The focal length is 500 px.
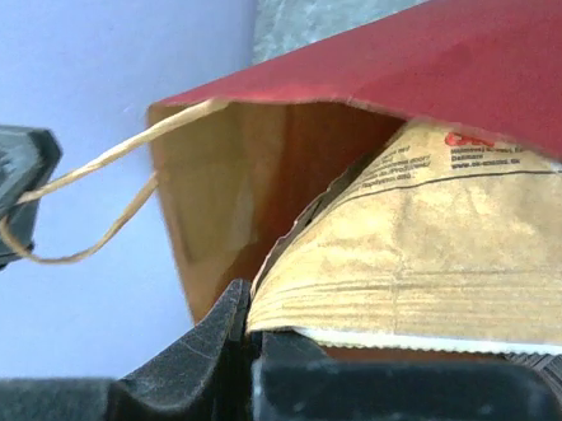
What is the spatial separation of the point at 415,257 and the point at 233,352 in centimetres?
4.3

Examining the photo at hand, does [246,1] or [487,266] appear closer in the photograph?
[487,266]

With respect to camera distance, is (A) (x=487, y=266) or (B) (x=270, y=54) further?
(B) (x=270, y=54)

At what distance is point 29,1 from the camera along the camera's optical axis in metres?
0.594

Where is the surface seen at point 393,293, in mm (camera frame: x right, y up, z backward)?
(23, -17, -100)

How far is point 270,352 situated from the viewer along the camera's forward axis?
0.087 m

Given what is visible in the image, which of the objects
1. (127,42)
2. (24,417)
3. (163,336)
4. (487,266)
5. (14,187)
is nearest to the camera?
(24,417)

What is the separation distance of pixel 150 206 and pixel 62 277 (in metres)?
0.154

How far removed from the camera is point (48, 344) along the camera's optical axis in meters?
0.679

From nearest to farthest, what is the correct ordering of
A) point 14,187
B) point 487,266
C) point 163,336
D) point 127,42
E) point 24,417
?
point 24,417, point 487,266, point 14,187, point 127,42, point 163,336

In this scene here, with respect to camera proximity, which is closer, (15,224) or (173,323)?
(15,224)

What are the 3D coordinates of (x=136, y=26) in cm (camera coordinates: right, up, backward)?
(-19.1, 24.3, -66.6)

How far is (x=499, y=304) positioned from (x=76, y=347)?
0.717 m

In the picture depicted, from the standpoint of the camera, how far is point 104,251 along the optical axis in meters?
0.699

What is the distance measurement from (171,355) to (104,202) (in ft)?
2.094

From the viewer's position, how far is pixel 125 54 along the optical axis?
66.4cm

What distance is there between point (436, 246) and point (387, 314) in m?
0.022

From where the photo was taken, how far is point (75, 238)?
67.2cm

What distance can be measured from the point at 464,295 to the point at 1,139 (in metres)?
0.174

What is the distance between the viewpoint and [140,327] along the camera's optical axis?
0.752m

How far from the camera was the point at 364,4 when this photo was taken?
21.36 inches

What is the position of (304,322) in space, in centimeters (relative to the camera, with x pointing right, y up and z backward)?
(0.5, -2.2, -9.6)

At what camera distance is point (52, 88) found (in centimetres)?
62.3
